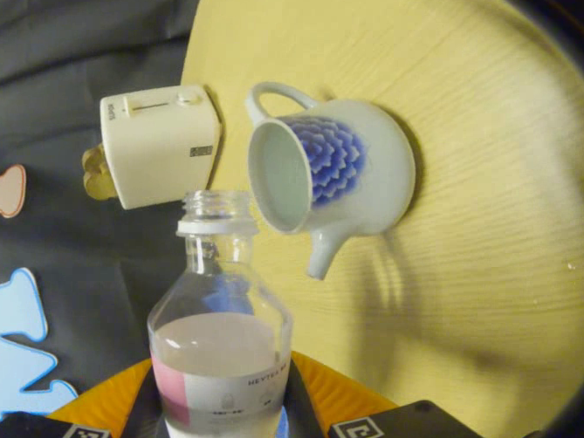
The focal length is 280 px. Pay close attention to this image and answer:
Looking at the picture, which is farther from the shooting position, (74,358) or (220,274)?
(74,358)

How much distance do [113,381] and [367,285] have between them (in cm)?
16.4

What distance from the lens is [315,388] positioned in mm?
98

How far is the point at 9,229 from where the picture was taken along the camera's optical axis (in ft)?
1.098

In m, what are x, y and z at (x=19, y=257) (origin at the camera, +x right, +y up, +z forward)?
(-0.499, -0.075, 0.330)

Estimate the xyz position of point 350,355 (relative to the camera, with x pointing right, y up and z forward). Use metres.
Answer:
(0.057, -0.125, 0.206)

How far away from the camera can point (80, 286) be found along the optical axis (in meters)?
0.381

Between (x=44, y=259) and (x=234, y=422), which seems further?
(x=44, y=259)

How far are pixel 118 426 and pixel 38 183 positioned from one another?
59.4 cm

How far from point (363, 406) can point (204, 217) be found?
0.106m

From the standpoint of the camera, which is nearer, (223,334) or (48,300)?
(223,334)

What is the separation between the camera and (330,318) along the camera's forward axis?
9.00 inches

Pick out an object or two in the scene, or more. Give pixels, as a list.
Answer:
- uncapped water bottle (219,372)
- table (484,223)
- open teapot (331,167)

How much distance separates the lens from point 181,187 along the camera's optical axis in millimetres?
409

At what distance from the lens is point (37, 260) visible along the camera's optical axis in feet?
1.145

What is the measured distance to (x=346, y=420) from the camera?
0.070 metres

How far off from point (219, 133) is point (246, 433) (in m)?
0.357

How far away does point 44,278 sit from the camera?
0.348 metres
